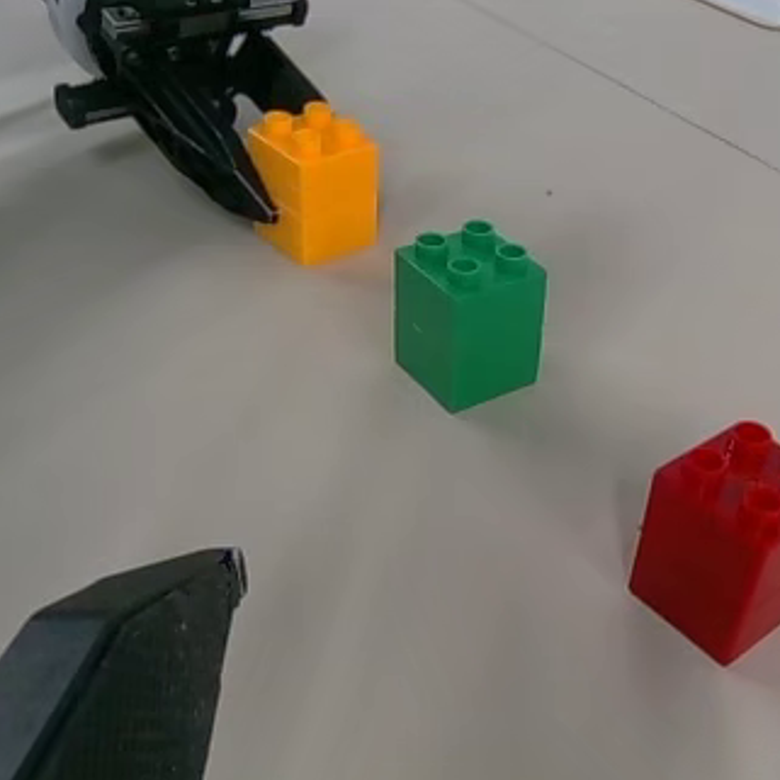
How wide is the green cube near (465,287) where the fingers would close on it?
roughly 0.042 meters
